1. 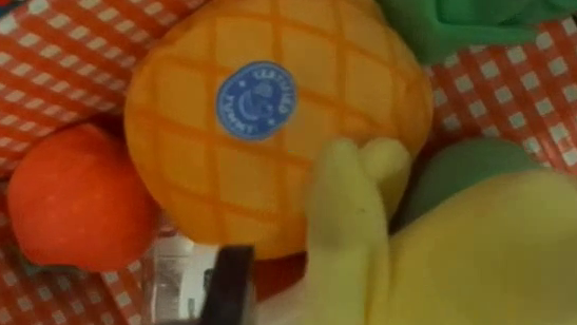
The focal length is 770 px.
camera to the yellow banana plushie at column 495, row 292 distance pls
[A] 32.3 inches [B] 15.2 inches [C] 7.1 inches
[C] 7.1 inches
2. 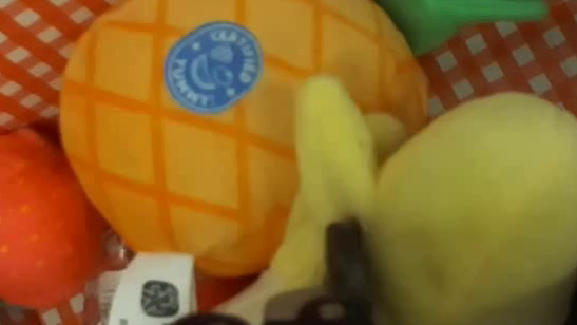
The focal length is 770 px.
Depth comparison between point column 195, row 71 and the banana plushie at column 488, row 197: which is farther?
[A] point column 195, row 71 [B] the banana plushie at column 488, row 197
[A] point column 195, row 71
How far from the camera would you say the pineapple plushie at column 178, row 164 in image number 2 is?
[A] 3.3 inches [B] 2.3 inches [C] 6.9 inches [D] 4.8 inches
[C] 6.9 inches
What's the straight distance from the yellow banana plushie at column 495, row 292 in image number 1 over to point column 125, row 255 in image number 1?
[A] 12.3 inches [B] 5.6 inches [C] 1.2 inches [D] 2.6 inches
[B] 5.6 inches
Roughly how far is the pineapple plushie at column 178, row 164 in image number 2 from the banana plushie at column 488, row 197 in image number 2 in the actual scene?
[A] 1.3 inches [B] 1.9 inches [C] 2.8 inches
[C] 2.8 inches
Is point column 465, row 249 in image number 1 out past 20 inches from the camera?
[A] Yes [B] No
[B] No
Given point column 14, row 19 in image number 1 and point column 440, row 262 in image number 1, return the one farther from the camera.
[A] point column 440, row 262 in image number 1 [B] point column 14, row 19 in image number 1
[B] point column 14, row 19 in image number 1
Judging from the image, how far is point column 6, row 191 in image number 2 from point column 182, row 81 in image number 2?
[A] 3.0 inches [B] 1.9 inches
[A] 3.0 inches
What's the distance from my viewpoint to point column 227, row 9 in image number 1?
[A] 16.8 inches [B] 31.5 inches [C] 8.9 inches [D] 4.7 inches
[C] 8.9 inches
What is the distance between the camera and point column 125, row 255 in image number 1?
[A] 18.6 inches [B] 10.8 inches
[B] 10.8 inches
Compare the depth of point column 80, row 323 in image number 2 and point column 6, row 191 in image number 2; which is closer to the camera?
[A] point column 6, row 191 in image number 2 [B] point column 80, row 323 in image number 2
[A] point column 6, row 191 in image number 2
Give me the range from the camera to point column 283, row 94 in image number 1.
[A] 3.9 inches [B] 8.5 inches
[B] 8.5 inches
